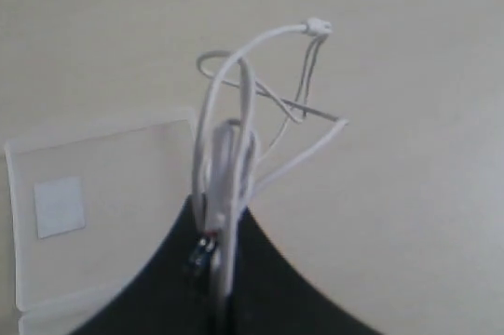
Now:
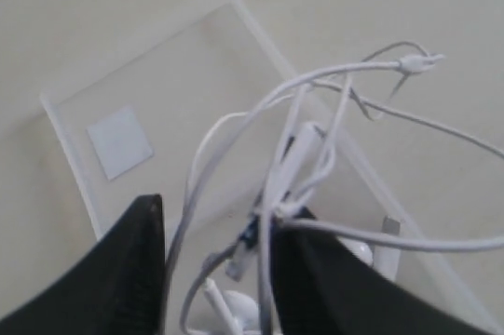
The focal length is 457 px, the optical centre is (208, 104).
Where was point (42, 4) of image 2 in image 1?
[30, 62]
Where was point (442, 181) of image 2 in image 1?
hidden
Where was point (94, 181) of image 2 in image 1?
[26, 235]
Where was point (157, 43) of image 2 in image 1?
[119, 132]
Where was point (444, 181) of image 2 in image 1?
hidden
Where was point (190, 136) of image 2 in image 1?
[121, 221]
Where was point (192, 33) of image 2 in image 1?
[150, 135]
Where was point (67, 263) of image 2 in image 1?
out of view
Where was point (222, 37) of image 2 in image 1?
[172, 146]
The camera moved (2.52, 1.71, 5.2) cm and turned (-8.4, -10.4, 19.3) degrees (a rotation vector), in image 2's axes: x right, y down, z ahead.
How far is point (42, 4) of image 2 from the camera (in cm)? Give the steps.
Match in image 1: (30, 62)
Lens distortion: small
Corrected for the turn = (30, 62) rotated by (8.4, 10.4, -19.3) degrees = (102, 44)
Parallax in x = 102 - 42 = 60 px
Pixels from centre = 102 - 208 = -106 px
Depth = (focal length × move right - pixels from centre × move ahead) / parallax = (457 × 2.52 - (-106) × 5.2) / 60 = (1151.64 - (-551.2)) / 60 = 1702.84 / 60 = 28.4 cm
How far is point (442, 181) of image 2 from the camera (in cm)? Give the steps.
Match in image 1: hidden, so can't triangulate
Depth ≈ 18.8 cm
